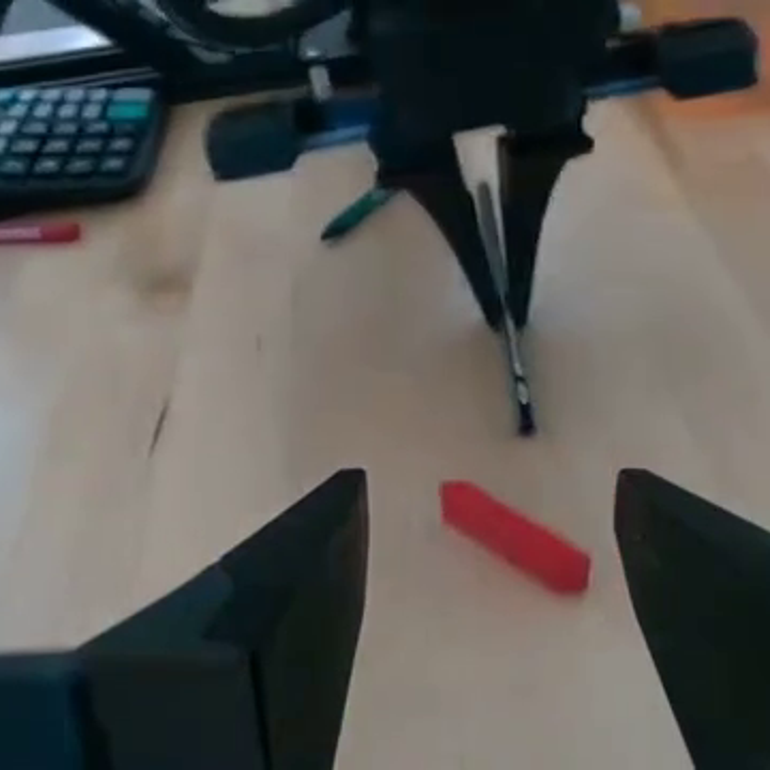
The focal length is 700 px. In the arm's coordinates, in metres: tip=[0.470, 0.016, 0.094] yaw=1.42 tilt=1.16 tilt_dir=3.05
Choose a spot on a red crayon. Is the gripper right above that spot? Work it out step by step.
Red crayon: at (537, 552)
Spot straight below the gripper: (527, 729)
Offset right in the picture ≈ 0.007 m
Offset up in the picture ≈ 0.045 m
Picture right, in the arm's axes = (cos(yaw), sin(yaw)) = (cos(1.42), sin(1.42)) = (0.150, 0.989)
Picture up, in the arm's axes = (-sin(yaw), cos(yaw)) = (-0.989, 0.150)
Move = offset right × picture right + offset up × picture up = 0.007 × (0.150, 0.989) + 0.045 × (-0.989, 0.150) = (-0.043, 0.014) m
Target = tip + move = (0.470, 0.016) + (-0.043, 0.014) = (0.427, 0.030) m
Distance to move = √((-0.043)² + 0.014²) = 0.045 m
Lined up (within 0.02 m)? 0.045 ≥ 0.02, so no
